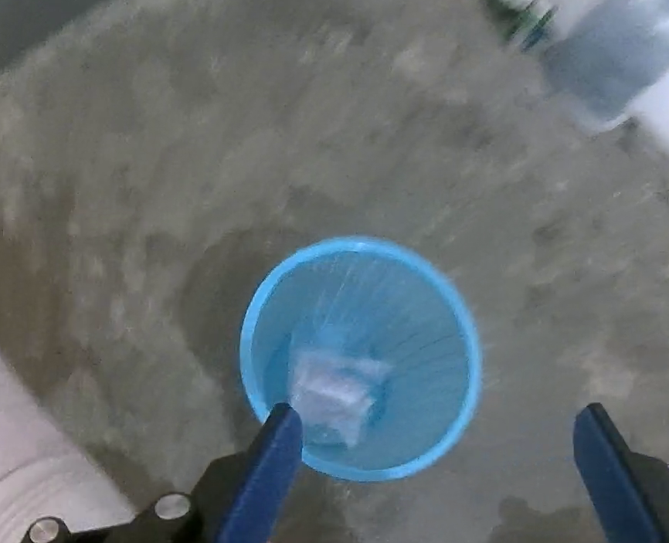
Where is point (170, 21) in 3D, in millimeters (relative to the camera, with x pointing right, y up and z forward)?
(-351, 493, 814)

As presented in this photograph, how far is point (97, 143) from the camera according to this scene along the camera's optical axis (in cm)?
68.3

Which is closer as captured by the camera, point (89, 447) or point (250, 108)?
point (89, 447)

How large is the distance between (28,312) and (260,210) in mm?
380

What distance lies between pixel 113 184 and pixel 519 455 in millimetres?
747

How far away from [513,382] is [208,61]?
77.3 centimetres

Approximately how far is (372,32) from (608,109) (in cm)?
60.3

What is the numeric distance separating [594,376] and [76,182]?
92.2 cm

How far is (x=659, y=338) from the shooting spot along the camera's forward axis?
2.628 feet

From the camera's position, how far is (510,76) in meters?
0.991

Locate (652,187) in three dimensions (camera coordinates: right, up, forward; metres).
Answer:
(0.789, 0.228, 0.985)

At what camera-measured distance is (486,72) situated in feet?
3.182

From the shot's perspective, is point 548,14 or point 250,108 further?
point 548,14

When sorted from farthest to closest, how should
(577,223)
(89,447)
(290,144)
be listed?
(577,223) → (290,144) → (89,447)

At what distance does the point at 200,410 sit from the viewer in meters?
0.579

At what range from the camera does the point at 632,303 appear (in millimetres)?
814

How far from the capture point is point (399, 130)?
2.721 feet

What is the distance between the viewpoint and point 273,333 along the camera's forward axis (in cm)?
51.0

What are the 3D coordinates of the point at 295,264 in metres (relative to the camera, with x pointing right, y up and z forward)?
(-0.038, 0.007, 0.459)

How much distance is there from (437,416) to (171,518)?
441 mm

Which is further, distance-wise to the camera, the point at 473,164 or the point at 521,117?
the point at 521,117

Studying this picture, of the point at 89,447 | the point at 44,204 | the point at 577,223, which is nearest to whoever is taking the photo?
the point at 89,447

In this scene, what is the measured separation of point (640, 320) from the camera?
0.805 meters
